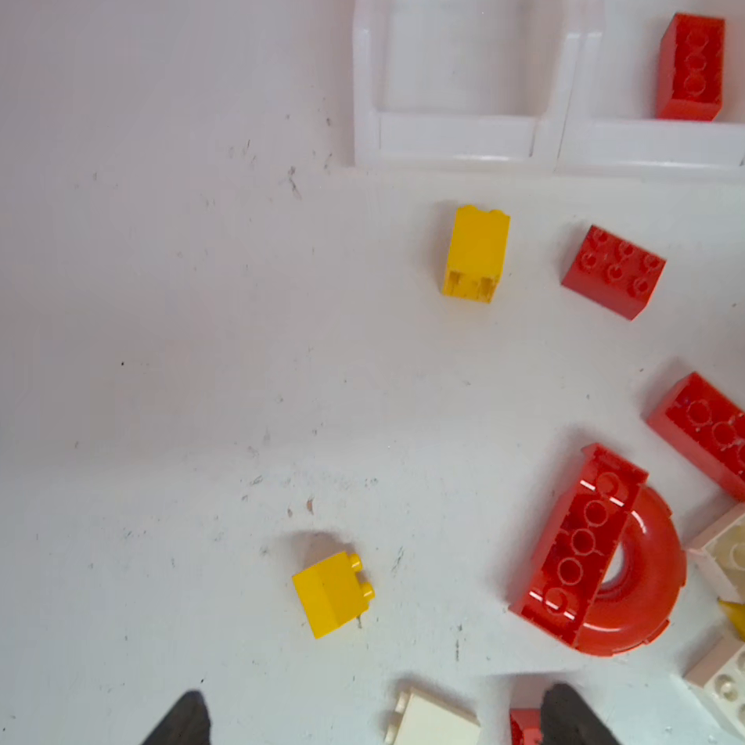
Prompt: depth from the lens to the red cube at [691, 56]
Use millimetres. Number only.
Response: 328

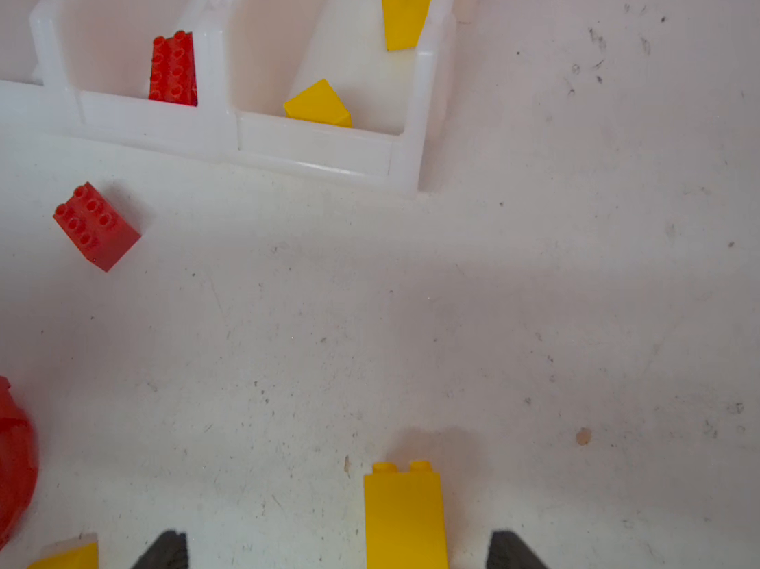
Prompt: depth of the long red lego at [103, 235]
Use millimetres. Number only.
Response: 294

